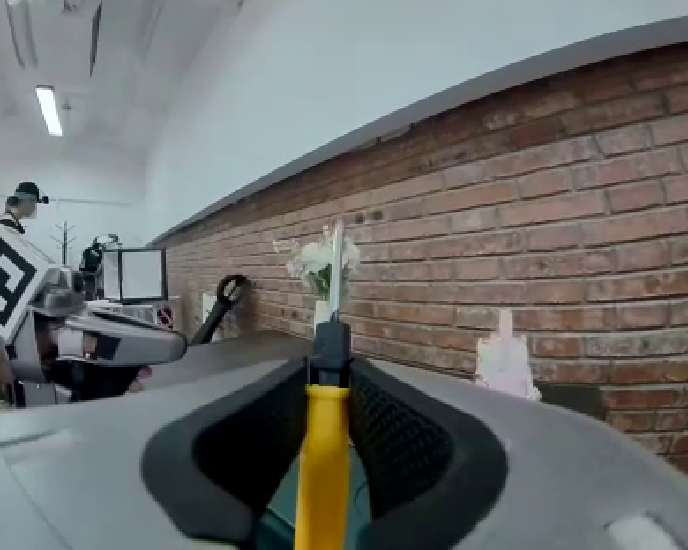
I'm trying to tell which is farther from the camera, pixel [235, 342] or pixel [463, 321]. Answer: pixel [235, 342]
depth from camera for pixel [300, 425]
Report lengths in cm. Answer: 10.8 cm
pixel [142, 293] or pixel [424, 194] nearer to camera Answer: pixel [424, 194]
